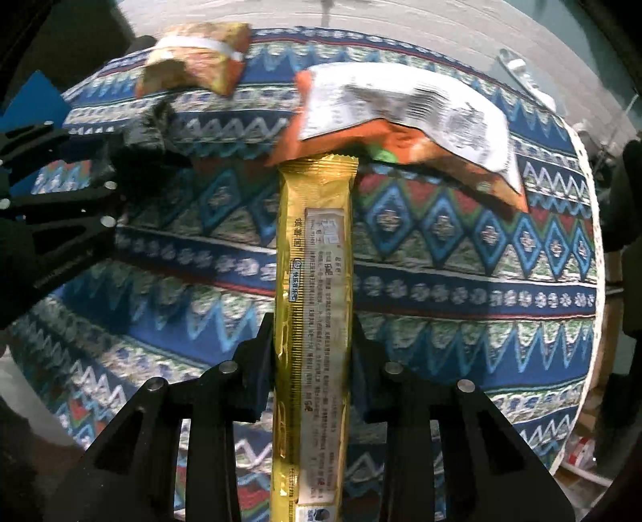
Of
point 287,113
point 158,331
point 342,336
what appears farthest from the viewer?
point 287,113

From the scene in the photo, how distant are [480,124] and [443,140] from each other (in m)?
0.03

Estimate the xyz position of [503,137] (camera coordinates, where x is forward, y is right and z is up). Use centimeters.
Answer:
(9.0, 10.3, 6.6)

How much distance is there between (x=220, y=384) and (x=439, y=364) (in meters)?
0.12

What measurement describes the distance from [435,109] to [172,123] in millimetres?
191

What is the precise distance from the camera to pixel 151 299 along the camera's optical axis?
5.36 inches

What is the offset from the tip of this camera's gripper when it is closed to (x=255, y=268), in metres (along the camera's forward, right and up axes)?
(0.012, -0.033, 0.032)

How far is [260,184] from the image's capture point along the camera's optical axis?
5.92 inches

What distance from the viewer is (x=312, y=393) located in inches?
3.55

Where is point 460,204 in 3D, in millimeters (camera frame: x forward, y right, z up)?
(140, 100, 37)

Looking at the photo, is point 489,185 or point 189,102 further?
point 189,102

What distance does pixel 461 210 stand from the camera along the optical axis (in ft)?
0.46

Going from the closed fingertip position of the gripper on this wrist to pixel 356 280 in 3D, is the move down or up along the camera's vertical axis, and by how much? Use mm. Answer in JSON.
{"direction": "up", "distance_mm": 25}

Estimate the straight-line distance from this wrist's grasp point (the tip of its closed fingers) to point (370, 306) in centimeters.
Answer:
3.4

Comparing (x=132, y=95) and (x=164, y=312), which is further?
(x=132, y=95)

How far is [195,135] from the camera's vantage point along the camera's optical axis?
0.16 meters

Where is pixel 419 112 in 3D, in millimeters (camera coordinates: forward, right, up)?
(95, 52, 71)

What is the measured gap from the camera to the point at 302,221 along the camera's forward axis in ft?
0.34

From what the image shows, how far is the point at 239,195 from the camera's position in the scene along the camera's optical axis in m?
0.15

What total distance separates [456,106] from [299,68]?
0.427 feet

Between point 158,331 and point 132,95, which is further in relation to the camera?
point 132,95

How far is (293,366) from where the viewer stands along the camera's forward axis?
9.3cm

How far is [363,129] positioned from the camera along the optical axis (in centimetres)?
10.6

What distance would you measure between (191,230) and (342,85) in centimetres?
12.3

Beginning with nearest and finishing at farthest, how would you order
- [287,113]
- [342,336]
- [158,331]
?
[342,336] → [158,331] → [287,113]

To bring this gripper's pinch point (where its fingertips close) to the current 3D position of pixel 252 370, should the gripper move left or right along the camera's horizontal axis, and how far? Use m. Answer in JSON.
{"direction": "left", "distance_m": 0.021}

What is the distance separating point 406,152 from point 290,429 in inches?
5.81
